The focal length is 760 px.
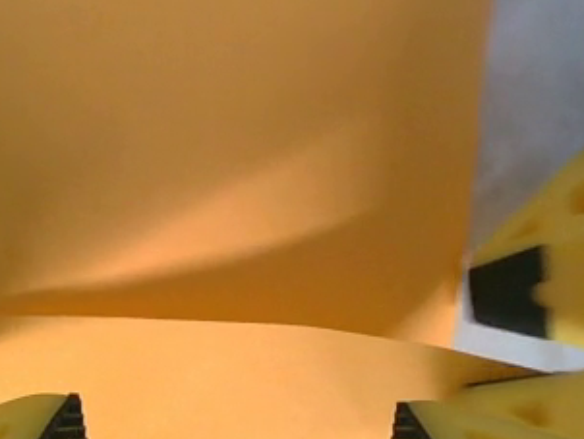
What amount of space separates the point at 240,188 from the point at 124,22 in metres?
0.034

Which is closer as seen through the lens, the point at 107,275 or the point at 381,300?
the point at 107,275

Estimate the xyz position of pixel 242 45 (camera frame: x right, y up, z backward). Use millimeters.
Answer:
(-8, 29, -123)

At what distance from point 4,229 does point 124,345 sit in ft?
0.092

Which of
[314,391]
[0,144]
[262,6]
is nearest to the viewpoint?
[0,144]

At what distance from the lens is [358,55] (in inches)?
5.41

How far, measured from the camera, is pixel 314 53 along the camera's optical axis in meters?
0.131

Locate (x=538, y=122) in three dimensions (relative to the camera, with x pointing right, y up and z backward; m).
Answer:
(0.054, 0.022, -0.171)

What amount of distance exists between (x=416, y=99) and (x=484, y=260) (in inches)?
1.29

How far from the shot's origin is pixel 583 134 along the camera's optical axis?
181mm

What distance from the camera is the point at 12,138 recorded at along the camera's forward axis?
10.4 cm

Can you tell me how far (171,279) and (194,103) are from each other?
1.13 inches

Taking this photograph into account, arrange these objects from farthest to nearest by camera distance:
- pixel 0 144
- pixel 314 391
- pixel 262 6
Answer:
pixel 314 391 > pixel 262 6 > pixel 0 144

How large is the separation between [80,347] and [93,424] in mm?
13

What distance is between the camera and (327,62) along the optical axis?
13.3 centimetres

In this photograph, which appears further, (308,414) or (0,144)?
(308,414)

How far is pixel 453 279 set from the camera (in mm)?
164

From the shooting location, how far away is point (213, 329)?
131 millimetres

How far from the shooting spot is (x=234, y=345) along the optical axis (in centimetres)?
13.4

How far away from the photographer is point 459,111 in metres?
0.155

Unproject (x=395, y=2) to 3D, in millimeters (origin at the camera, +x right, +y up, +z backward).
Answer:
(19, 40, -140)

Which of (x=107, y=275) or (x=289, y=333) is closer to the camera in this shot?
(x=107, y=275)

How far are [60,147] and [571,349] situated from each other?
0.458 feet
